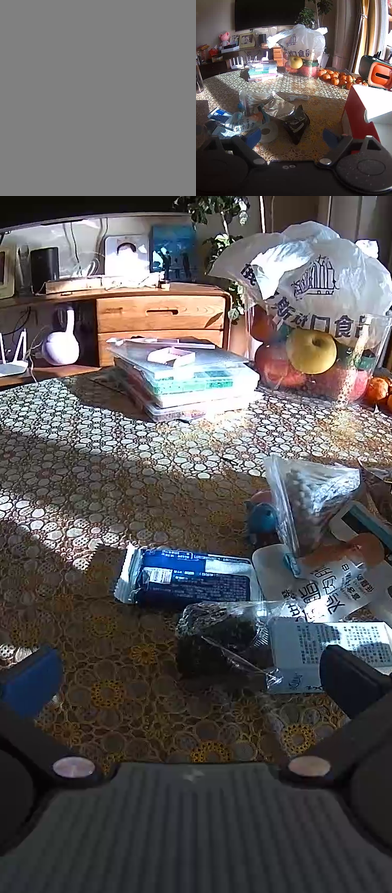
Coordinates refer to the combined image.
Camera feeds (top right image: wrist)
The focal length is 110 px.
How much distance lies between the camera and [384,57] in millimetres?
1130

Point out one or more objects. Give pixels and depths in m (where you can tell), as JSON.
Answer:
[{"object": "black packet", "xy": [296, 125], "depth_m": 0.228}, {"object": "silver packet", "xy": [278, 109], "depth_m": 0.264}, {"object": "white cable", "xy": [296, 97]}]

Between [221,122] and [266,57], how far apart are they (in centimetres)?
155.4

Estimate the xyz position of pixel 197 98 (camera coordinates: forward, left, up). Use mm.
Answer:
(372, 440, 5)

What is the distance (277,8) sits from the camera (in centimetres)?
135.6

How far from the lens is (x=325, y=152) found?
0.207 m

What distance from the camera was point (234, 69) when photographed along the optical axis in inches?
67.20

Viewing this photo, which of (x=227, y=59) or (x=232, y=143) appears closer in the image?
(x=232, y=143)

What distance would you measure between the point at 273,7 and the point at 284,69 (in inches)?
60.54

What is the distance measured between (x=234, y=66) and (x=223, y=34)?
29.87 inches

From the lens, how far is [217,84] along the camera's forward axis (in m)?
0.483

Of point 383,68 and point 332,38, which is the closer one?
point 383,68

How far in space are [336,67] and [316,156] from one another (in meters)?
1.642

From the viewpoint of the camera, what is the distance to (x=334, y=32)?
4.730 feet

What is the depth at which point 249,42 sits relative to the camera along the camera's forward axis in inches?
67.46

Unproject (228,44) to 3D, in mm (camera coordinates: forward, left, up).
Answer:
(1680, 1218, 1024)

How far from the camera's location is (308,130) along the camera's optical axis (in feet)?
0.850
